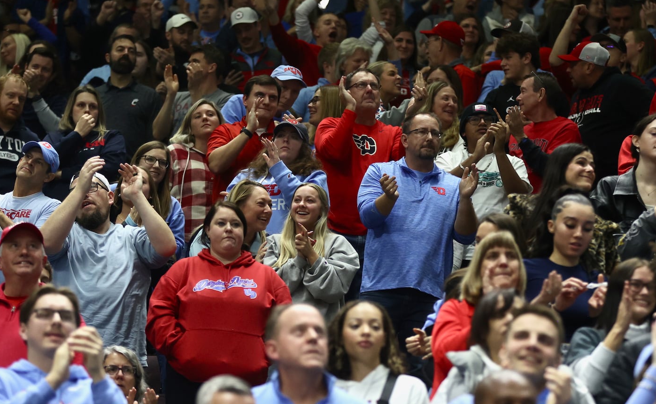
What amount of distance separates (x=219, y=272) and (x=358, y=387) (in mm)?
2432

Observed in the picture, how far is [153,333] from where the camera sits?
11.7 meters

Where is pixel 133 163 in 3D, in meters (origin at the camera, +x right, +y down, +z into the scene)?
(-1.31, -0.26, 14.64)

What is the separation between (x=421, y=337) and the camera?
35.5ft

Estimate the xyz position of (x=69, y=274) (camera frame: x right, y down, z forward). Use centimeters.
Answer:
(-149, 42, 1261)

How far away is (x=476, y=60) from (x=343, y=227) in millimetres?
4771

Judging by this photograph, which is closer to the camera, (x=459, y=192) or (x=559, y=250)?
(x=559, y=250)

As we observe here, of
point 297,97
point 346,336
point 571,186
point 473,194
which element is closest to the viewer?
point 346,336

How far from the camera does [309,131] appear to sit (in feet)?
54.3

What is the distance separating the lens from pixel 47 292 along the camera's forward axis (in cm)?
899

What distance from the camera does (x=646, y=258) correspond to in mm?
11507

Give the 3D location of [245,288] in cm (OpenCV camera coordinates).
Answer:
(-44, 46, 1170)

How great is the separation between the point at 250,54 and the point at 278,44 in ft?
2.80

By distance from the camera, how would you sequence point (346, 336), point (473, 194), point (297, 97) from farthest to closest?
point (297, 97)
point (473, 194)
point (346, 336)

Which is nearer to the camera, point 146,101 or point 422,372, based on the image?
point 422,372

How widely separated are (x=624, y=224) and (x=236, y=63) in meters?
7.20

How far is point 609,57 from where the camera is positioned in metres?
16.4

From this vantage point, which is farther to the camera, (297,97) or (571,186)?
(297,97)

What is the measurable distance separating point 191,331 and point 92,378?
3086 mm

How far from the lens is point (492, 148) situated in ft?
47.7

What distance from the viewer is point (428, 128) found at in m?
13.6

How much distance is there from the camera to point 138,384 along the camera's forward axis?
38.3 feet

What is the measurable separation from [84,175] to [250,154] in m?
3.33
